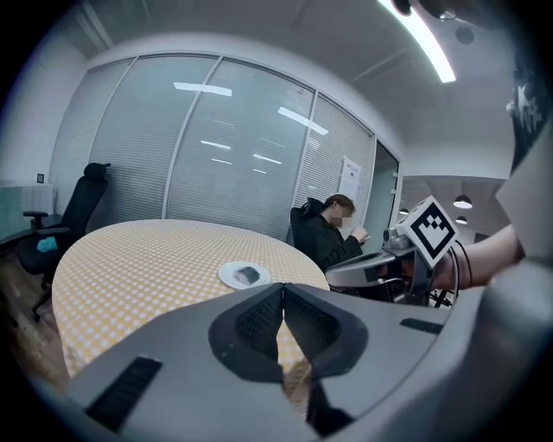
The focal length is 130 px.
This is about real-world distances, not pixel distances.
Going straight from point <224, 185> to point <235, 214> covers 0.260m.
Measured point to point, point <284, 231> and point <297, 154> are 0.760m apart.
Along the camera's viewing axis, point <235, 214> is 1.068m out.
